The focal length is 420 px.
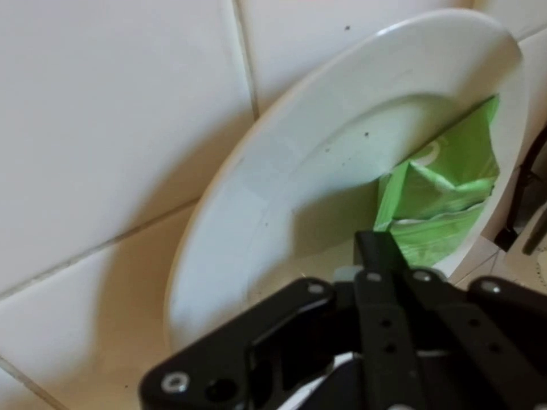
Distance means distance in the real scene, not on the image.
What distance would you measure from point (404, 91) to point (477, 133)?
5.1 cm

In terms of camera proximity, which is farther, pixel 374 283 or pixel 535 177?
pixel 535 177

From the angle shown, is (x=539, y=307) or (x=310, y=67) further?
(x=310, y=67)

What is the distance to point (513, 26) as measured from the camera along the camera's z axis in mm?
199

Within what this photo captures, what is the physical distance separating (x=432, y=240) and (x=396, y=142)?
0.052m

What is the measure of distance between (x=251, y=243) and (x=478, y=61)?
11.9 centimetres

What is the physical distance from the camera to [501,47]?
16.8cm

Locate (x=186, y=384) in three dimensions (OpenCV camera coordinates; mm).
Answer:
(-18, 37, 87)

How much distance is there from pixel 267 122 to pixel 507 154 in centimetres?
17.0

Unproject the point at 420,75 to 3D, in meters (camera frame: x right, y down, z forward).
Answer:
(0.056, -0.049, 0.156)

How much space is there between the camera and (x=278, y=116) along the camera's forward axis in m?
0.129

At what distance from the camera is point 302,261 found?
198mm

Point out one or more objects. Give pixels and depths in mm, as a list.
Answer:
- packet [439, 196]: 184 mm
- plate [252, 187]: 143 mm

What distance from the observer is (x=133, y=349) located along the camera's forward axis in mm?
181

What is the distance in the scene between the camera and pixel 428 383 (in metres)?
0.084

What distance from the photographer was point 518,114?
0.211 m

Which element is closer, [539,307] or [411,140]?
[539,307]

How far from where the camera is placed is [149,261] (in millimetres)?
158
